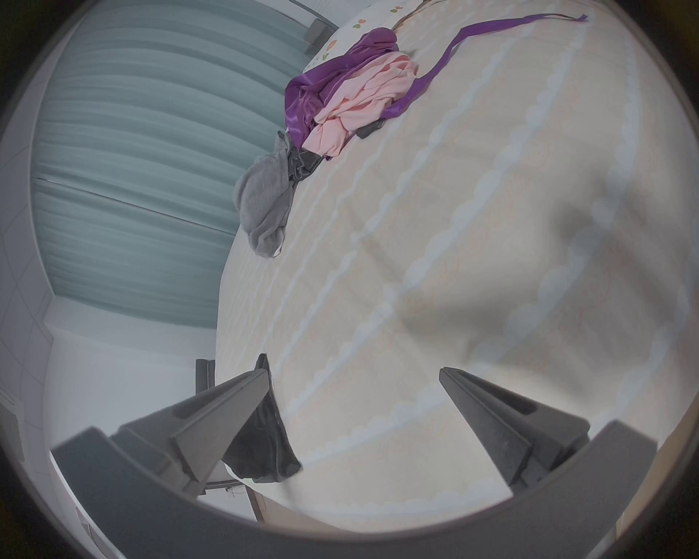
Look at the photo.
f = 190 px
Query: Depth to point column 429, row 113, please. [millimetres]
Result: 156 millimetres
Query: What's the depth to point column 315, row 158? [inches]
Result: 13.5 inches
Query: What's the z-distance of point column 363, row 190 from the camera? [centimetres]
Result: 21.2 centimetres
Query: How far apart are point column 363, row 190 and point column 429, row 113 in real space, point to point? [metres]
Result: 0.118 metres
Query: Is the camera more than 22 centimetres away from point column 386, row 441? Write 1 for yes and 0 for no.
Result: 0
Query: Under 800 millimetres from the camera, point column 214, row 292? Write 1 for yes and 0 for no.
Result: 0
